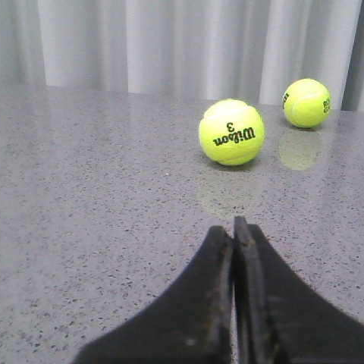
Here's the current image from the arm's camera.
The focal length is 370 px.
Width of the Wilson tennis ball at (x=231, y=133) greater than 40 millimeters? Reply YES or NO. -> YES
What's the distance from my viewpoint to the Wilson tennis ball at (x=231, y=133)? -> 0.349 meters
